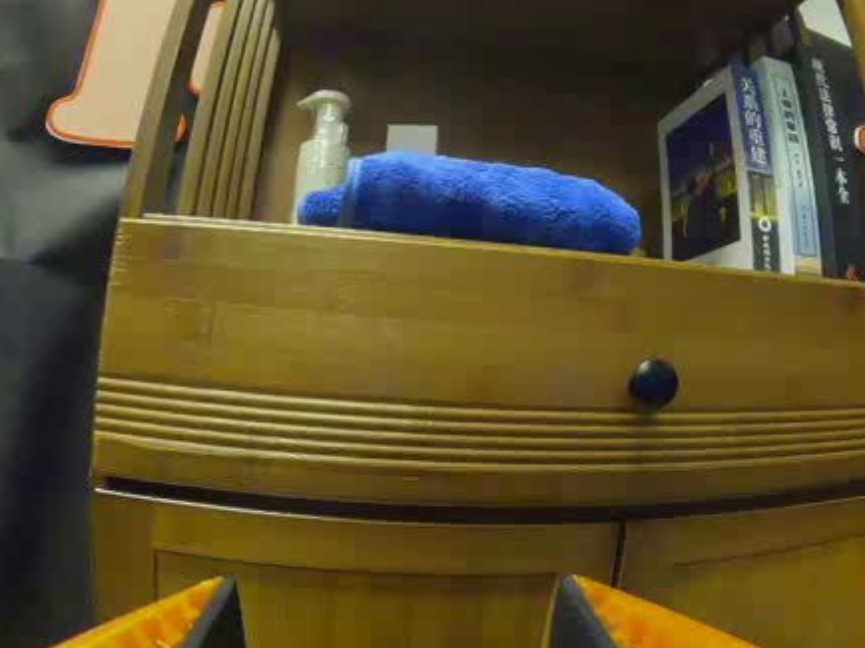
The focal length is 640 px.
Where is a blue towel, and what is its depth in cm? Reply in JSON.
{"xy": [473, 202], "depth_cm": 33.8}
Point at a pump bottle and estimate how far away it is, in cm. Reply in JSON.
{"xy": [321, 150], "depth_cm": 55.8}
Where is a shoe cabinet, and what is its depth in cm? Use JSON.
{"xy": [503, 365], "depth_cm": 29.4}
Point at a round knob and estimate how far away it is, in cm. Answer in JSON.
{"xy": [652, 381], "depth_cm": 28.8}
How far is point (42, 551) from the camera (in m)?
0.565
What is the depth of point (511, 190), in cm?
34.0
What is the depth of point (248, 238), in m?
0.292
